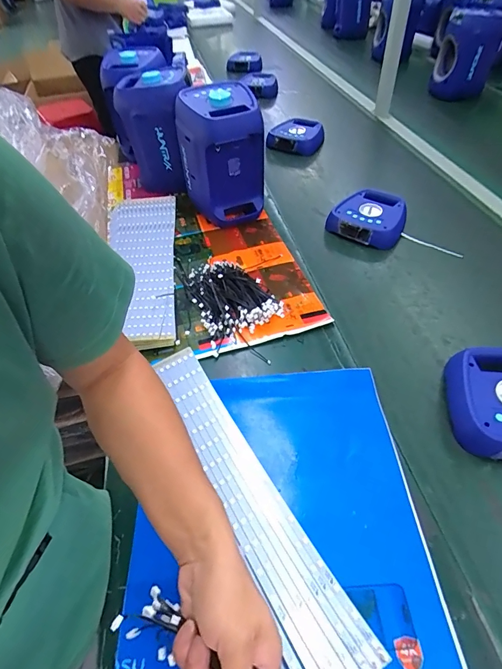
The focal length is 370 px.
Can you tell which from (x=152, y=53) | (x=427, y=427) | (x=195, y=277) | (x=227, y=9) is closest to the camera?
(x=427, y=427)

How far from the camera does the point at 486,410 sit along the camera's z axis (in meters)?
0.504

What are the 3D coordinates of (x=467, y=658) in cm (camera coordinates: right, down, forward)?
(21.3, 31.8, 36.5)

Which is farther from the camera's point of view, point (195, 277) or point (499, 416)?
point (195, 277)

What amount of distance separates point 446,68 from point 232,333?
1.007 m

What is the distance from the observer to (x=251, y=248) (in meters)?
0.793

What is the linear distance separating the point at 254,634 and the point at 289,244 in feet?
2.178

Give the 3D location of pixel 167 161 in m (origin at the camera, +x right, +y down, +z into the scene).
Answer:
(-0.193, -0.398, 0.857)

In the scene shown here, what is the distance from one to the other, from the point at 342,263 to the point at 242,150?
304 millimetres

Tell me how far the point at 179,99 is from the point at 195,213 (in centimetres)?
25.0

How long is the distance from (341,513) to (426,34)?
4.923 ft

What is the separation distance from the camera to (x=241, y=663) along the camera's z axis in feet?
0.828

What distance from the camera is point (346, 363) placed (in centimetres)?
60.4

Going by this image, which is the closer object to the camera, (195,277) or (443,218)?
(195,277)

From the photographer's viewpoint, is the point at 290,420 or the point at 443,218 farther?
the point at 443,218

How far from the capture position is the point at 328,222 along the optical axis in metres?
0.839

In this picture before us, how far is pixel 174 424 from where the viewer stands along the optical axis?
35.5 centimetres

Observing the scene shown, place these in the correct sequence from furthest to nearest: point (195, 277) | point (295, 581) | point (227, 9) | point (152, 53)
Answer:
point (227, 9) > point (152, 53) > point (195, 277) > point (295, 581)

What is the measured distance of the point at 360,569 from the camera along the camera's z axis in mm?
418

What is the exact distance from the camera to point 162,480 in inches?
12.79

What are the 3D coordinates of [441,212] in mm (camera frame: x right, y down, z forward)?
(505, -324, 985)

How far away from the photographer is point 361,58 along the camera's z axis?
4.813ft

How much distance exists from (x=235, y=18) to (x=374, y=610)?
2.398 m
